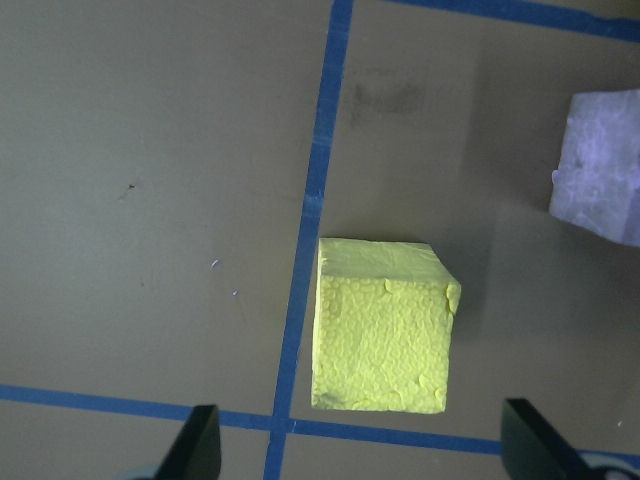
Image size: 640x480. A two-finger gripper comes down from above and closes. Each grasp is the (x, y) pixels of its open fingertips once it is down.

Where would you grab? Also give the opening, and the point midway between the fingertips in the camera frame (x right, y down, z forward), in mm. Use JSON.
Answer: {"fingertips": [[290, 316], [458, 324]], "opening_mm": 78, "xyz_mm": [24, 38, 214]}

